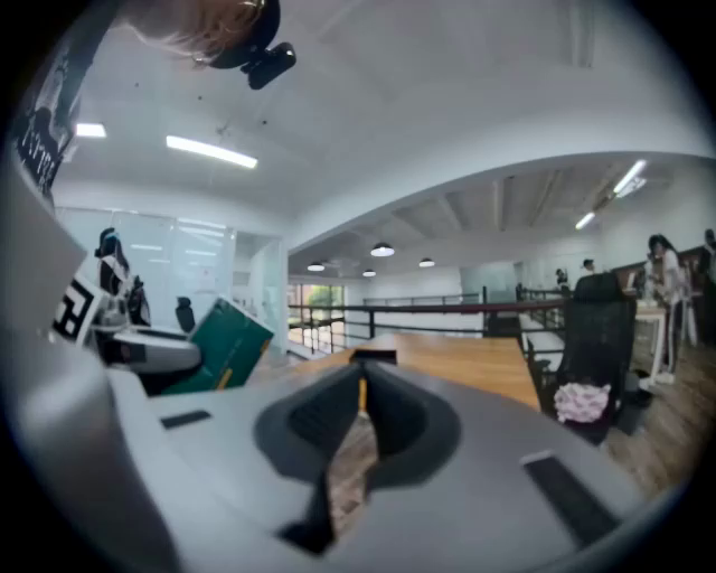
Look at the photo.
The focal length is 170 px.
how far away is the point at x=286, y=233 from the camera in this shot Approximately 3.37 metres
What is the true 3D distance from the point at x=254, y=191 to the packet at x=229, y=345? Approximately 4.01 metres
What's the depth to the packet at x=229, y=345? Approximately 0.16 metres
